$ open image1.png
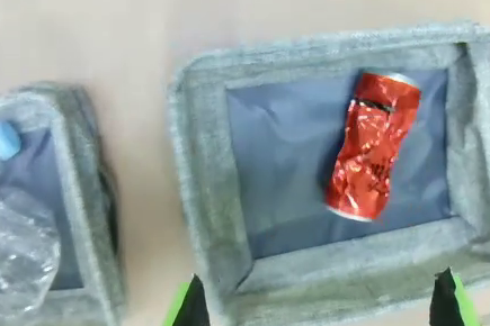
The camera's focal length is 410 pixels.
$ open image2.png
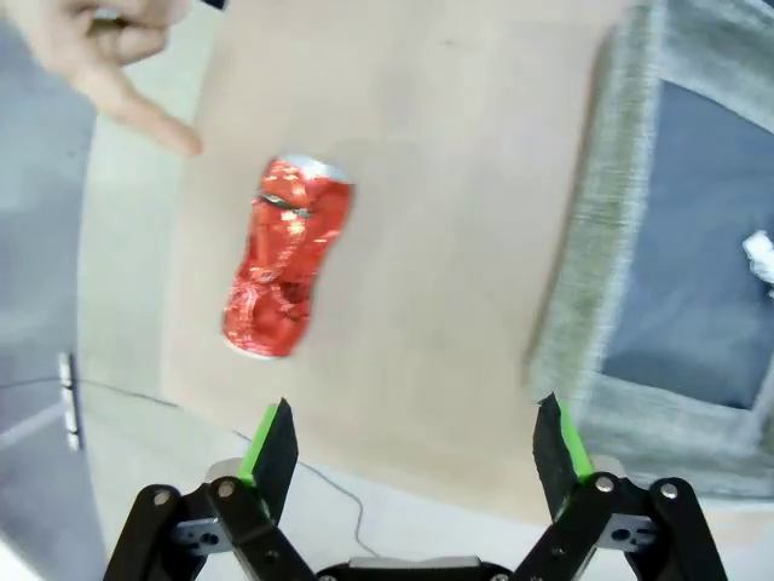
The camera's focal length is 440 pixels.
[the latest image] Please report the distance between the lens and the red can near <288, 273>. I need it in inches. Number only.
10.2
